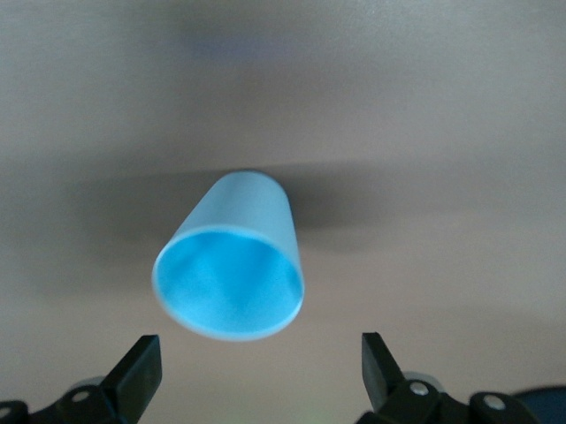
Question: Which is farther out, point (553, 32) or point (507, 202)?
Answer: Point (507, 202)

Question: Camera-to-point (61, 293) range, in inches?
Answer: 12 in

Question: Need depth of point (432, 193) from the camera. I need it in inches.
Answer: 9 in

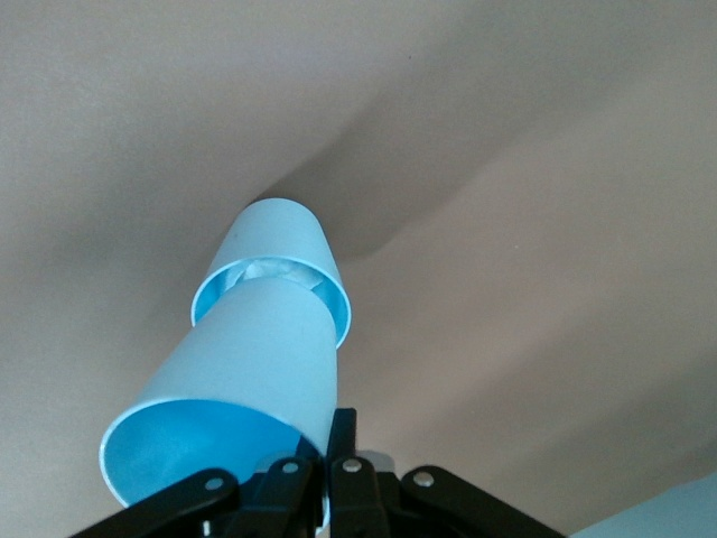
Question: Which is farther out, point (505, 451) or point (453, 49)?
Answer: Point (505, 451)

Question: Camera-to-point (352, 89) range, in inches?
Answer: 9 in

Question: Need depth of point (468, 130) from the camera. I need it in inches.
Answer: 10 in

